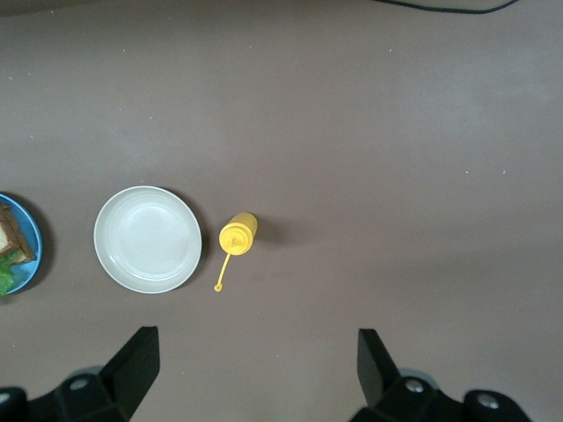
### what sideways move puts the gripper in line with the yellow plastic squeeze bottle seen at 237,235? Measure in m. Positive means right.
-0.050

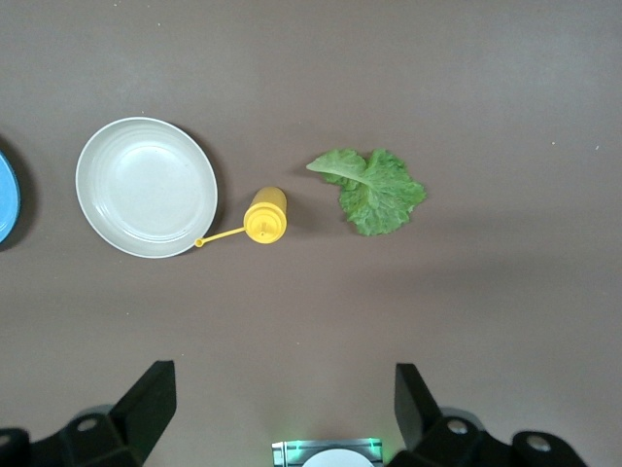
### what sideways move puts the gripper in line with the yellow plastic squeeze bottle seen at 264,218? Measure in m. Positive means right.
-0.040

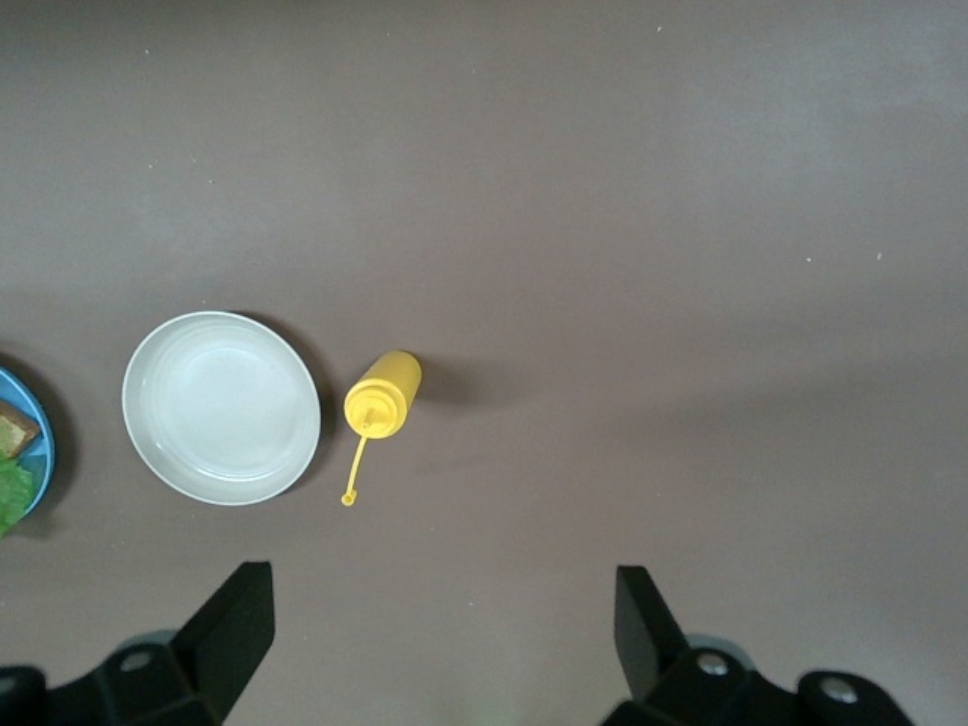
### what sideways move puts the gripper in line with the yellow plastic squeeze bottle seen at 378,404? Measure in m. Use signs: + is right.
-0.067

